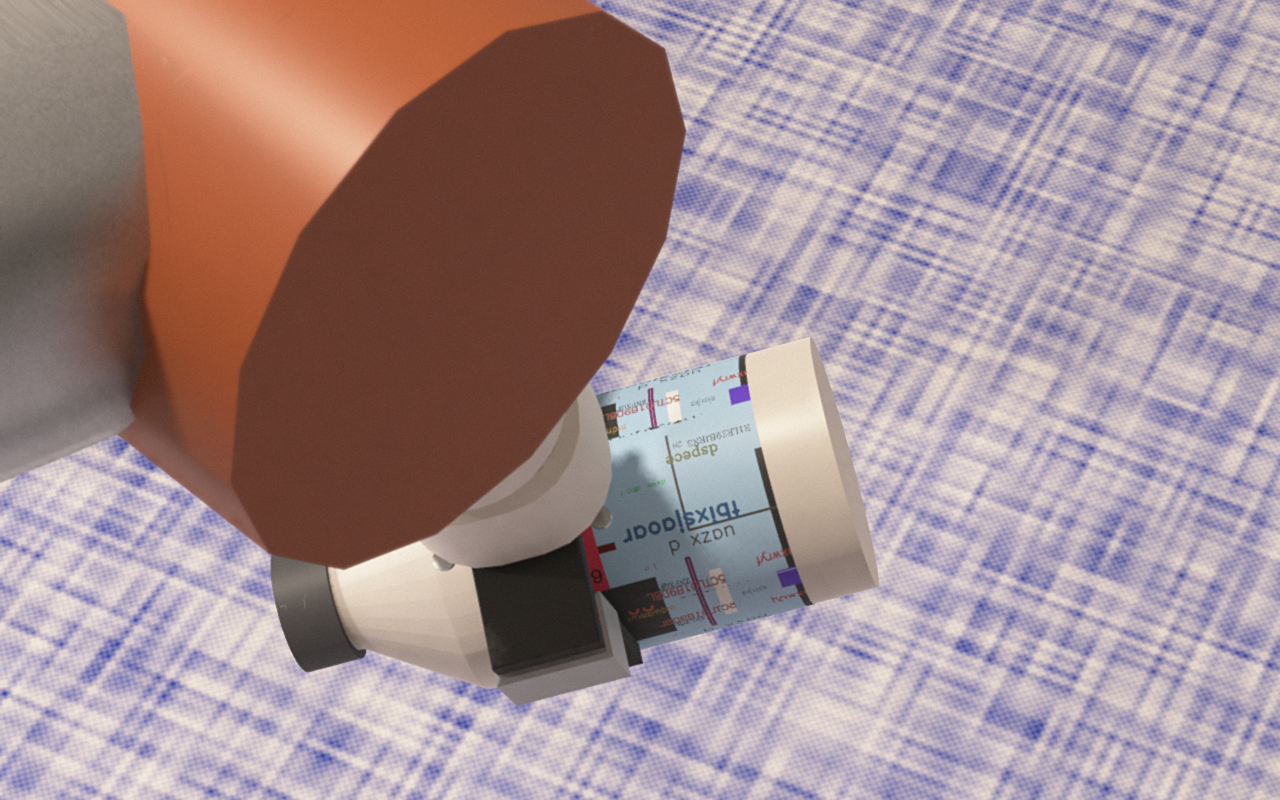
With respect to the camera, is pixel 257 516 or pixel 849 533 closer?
pixel 257 516

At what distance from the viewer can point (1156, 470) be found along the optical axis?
96.6 cm

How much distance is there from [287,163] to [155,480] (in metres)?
0.54

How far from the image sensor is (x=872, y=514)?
3.135ft

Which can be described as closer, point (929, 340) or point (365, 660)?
point (365, 660)

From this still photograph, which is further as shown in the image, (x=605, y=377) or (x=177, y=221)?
(x=605, y=377)

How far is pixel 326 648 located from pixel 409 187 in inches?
11.30

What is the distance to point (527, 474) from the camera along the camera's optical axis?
625mm

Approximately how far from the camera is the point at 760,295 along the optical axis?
3.328 ft

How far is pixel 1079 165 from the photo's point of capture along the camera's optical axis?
105.2 centimetres

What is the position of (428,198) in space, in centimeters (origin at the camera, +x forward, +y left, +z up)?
(45.8, 3.1, 2.9)

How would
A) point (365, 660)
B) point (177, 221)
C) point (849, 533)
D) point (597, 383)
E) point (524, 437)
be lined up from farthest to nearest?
point (597, 383)
point (365, 660)
point (849, 533)
point (524, 437)
point (177, 221)

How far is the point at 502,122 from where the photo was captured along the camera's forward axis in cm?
46.2

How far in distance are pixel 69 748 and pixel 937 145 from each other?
356mm

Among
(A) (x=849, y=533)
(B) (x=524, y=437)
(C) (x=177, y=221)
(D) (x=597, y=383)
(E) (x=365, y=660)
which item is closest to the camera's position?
(C) (x=177, y=221)

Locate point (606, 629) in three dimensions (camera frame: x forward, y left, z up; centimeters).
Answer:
(66.5, 0.7, -4.8)

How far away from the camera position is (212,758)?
89.8cm

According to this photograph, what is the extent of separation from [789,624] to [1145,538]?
112mm

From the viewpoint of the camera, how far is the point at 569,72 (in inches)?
18.45

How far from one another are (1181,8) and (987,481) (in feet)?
0.75

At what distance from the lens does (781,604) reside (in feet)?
2.33

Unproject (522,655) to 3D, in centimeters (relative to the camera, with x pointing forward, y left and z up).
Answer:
(66.0, 2.4, -5.3)

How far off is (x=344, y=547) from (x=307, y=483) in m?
0.02
